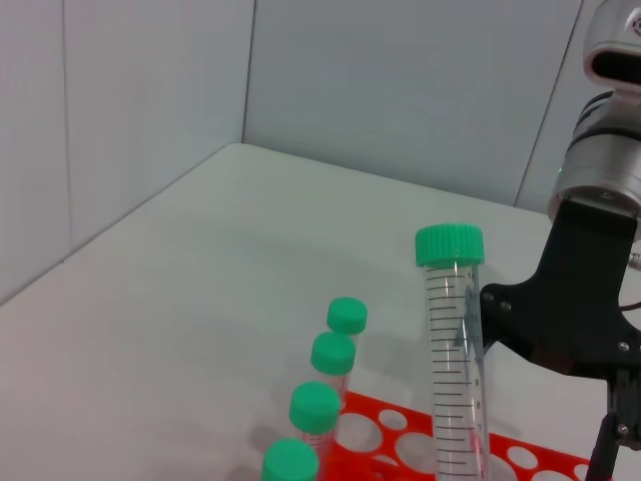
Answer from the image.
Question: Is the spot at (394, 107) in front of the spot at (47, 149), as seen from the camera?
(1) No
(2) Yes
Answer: (1)

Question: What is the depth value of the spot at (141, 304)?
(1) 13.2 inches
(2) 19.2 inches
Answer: (2)

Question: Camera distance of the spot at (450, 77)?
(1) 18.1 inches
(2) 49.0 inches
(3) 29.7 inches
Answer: (3)

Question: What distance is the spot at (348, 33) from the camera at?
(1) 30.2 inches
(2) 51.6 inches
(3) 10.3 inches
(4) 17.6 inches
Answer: (1)

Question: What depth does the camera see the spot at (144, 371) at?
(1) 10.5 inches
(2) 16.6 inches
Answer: (2)

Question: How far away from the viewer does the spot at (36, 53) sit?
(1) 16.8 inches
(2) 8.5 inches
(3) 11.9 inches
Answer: (1)

